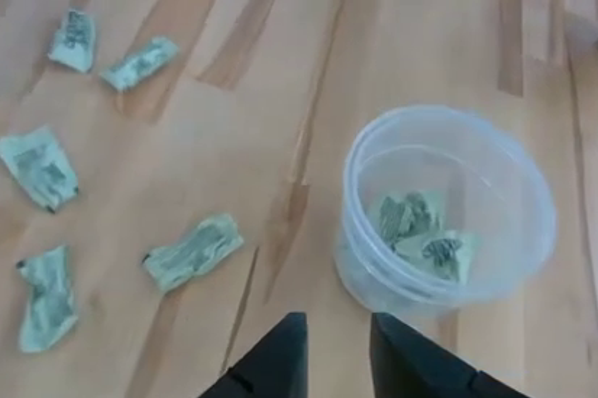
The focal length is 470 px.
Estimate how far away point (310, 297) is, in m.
0.280
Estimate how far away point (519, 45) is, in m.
0.413
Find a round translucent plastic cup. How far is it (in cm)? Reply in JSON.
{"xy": [427, 149], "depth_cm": 26.2}
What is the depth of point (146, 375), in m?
0.246
